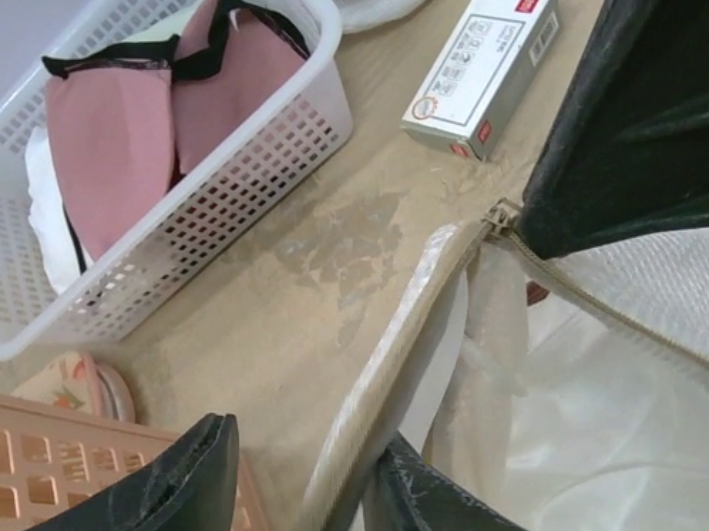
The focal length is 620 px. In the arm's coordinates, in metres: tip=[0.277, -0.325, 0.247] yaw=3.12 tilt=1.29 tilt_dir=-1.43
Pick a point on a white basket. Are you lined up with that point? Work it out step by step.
White basket: at (296, 130)
Spot straight below the gripper: (520, 513)
Offset right in the picture ≈ -0.101 m
Offset up in the picture ≈ 0.248 m
Picture right, in the arm's axes = (cos(yaw), sin(yaw)) = (cos(3.12), sin(3.12)) = (-1.000, 0.022)
Picture up, in the arm's axes = (-sin(yaw), cos(yaw)) = (-0.022, -1.000)
Move = offset right * picture right + offset up * picture up = -0.101 * (-1.000, 0.022) + 0.248 * (-0.022, -1.000) = (0.096, -0.250) m
Target = tip + move = (0.277, -0.325) + (0.096, -0.250) = (0.373, -0.575) m
Length of the move = sqrt(0.096^2 + (-0.250)^2) = 0.268 m
Lined up (within 0.02 m)? 0.268 >= 0.02, so no
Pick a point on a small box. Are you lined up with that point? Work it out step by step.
Small box: at (481, 73)
Spot straight below the gripper: (520, 513)
Offset right in the picture ≈ 0.019 m, after correcting for the viewing angle (in raw pixels, the point is left of the landing spot)
Offset up in the picture ≈ 0.263 m
Picture right, in the arm's axes = (cos(yaw), sin(yaw)) = (cos(3.12), sin(3.12)) = (-1.000, 0.022)
Picture up, in the arm's axes = (-sin(yaw), cos(yaw)) = (-0.022, -1.000)
Move = offset right * picture right + offset up * picture up = 0.019 * (-1.000, 0.022) + 0.263 * (-0.022, -1.000) = (-0.025, -0.263) m
Target = tip + move = (0.277, -0.325) + (-0.025, -0.263) = (0.252, -0.588) m
Length of the move = sqrt((-0.025)^2 + (-0.263)^2) = 0.264 m
Lined up (within 0.02 m)? 0.264 >= 0.02, so no
